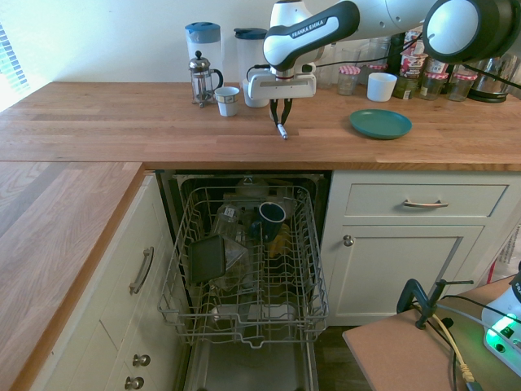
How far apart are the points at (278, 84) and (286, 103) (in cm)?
6.9
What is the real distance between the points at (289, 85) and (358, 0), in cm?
35.7
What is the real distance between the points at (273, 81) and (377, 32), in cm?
35.7
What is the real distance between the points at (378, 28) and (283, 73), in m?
0.319
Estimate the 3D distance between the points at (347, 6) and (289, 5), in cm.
23.1
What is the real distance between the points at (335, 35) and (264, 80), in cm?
31.2
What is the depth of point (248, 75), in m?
0.906
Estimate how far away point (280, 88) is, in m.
0.931
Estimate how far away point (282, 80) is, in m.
0.902
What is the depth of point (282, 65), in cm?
74.2
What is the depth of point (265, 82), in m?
0.915
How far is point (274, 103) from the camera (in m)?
0.968
